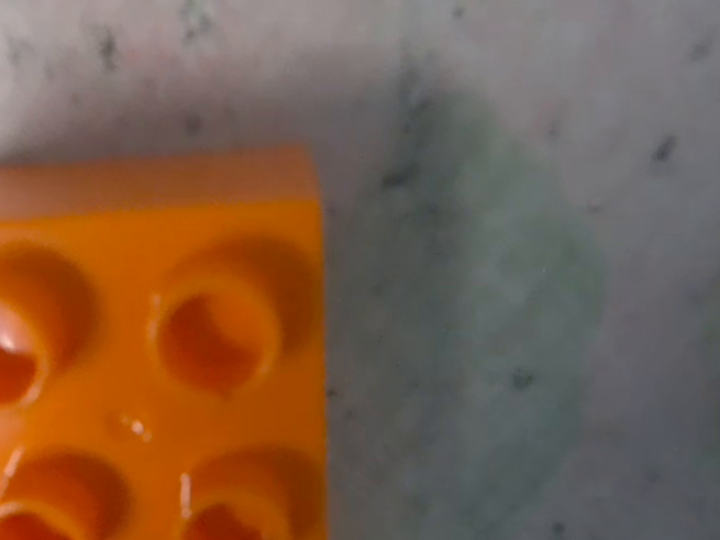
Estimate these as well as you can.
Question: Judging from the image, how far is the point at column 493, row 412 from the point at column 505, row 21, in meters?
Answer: Between the point at column 493, row 412 and the point at column 505, row 21, the distance is 0.036 m.

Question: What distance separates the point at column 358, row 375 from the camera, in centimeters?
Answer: The point at column 358, row 375 sits 7.9 cm from the camera.

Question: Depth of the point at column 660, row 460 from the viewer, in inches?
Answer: In camera coordinates, the point at column 660, row 460 has a depth of 3.4 in.

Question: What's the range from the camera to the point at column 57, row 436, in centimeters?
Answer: In camera coordinates, the point at column 57, row 436 has a depth of 5.5 cm.

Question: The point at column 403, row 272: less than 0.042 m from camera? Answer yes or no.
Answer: no

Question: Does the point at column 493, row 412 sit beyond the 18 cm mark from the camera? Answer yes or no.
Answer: no

